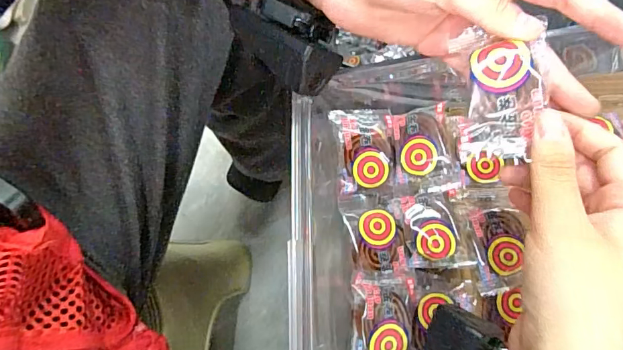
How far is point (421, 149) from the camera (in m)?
0.30
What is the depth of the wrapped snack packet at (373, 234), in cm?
30.2
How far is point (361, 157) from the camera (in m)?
0.31
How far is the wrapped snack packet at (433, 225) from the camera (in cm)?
29.6
